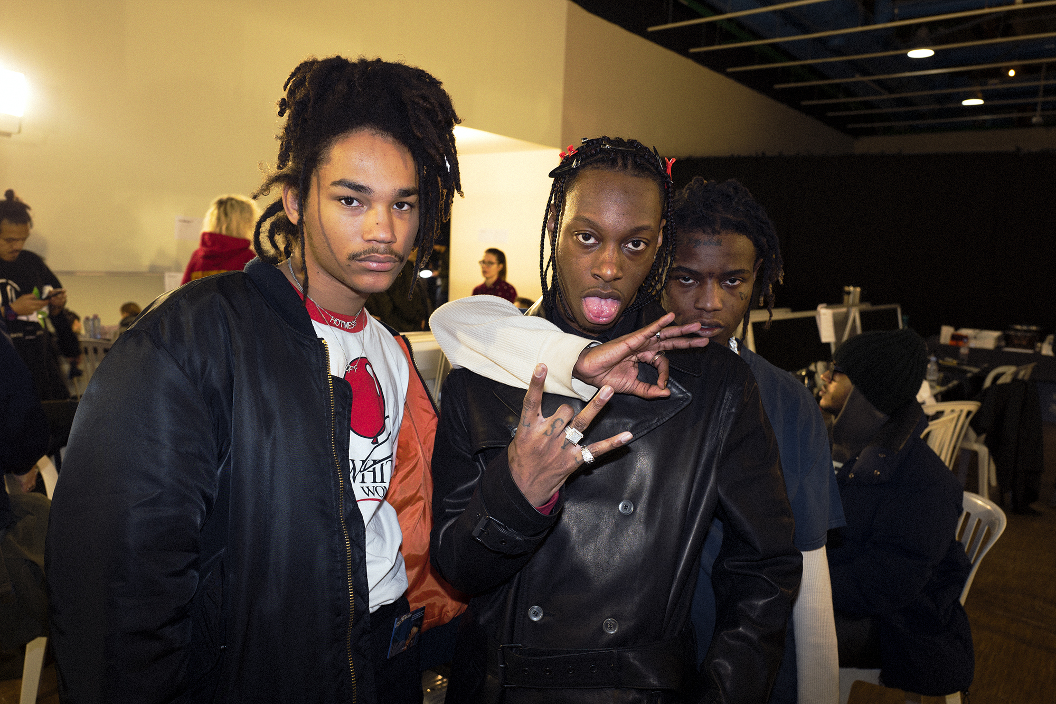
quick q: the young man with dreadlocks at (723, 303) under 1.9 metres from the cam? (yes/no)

yes

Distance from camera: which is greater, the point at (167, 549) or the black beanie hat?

The black beanie hat, I'd say.

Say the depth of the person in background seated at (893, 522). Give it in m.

It's roughly 1.97 metres from the lens.

